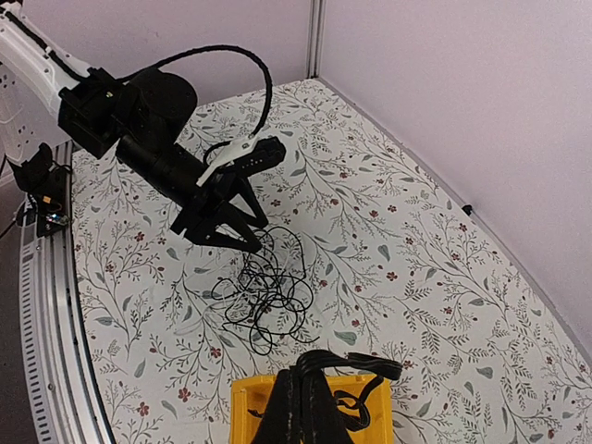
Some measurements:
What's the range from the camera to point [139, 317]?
~412 millimeters.
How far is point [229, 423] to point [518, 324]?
~473 millimeters.
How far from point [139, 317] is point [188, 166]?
~249 millimeters.
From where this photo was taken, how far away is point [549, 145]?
~384 millimeters.
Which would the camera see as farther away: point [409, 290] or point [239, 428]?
Point [409, 290].
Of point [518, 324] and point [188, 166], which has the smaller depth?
Point [188, 166].
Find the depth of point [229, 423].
~334 millimeters.
